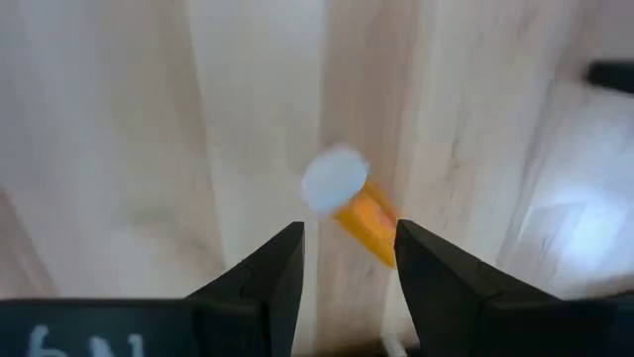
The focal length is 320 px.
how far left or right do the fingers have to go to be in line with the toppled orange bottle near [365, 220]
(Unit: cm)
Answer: Right 0.9 cm
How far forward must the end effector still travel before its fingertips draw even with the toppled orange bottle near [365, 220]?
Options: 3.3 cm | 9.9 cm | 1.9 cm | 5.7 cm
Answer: 3.3 cm
